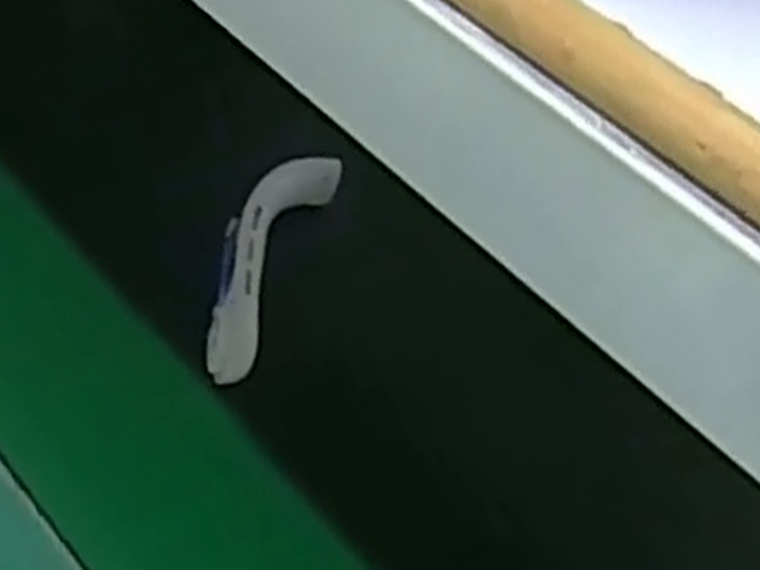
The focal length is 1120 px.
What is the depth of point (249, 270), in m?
0.731
